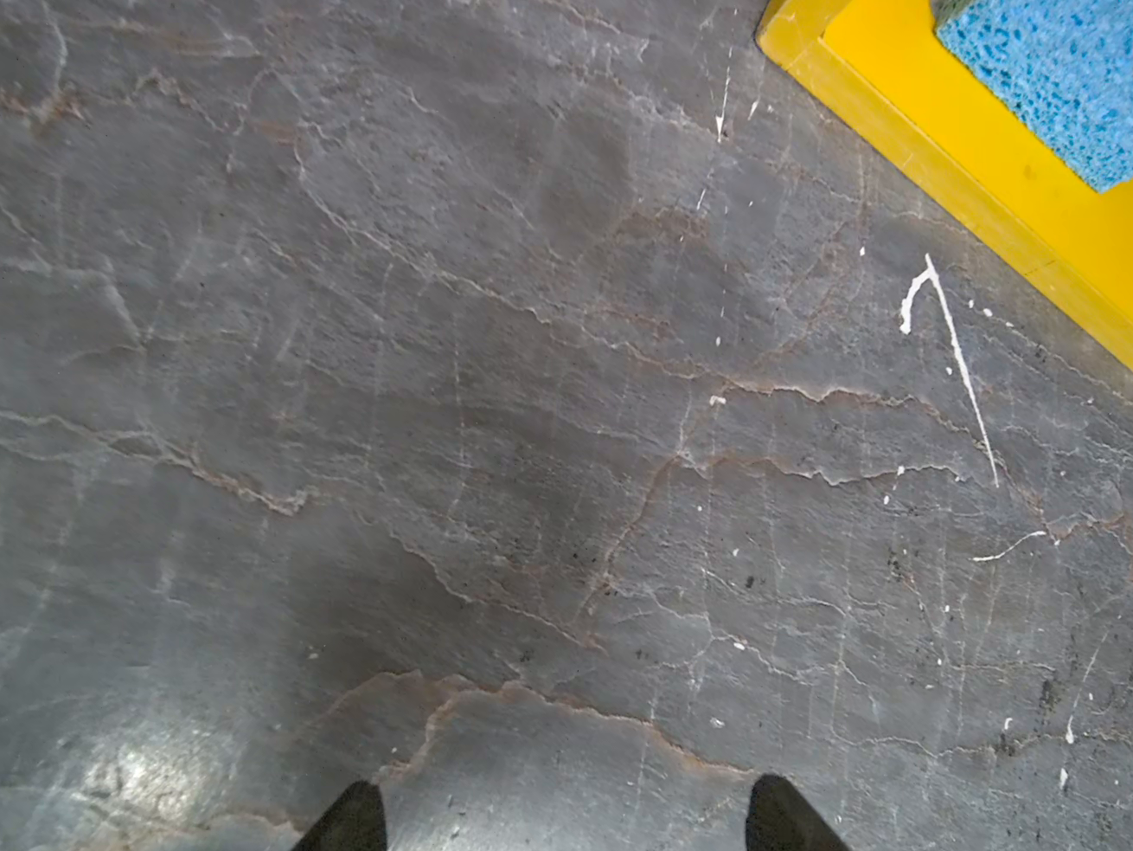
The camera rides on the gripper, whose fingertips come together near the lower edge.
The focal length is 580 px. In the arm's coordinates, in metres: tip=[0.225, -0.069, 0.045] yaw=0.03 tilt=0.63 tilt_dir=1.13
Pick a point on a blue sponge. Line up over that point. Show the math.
Blue sponge: pixel (1080, 63)
Where the gripper would land: (509, 750)
Error right in the image: about 0.154 m
Error up in the image: about 0.167 m
Image right, in the arm's axes = (cos(yaw), sin(yaw)) = (cos(0.03), sin(0.03)) = (1.000, 0.030)
Image up, in the arm's axes = (-sin(yaw), cos(yaw)) = (-0.030, 1.000)
Move = error right * image right + error up * image up = 0.154 * (1.000, 0.030) + 0.167 * (-0.030, 1.000) = (0.149, 0.172) m
New position = tip + move = (0.225, -0.069) + (0.149, 0.172) = (0.374, 0.103) m
Length of the move = sqrt(0.149^2 + 0.172^2) = 0.228 m
Already lined up (within 0.02 m)? 0.228 >= 0.02, so no
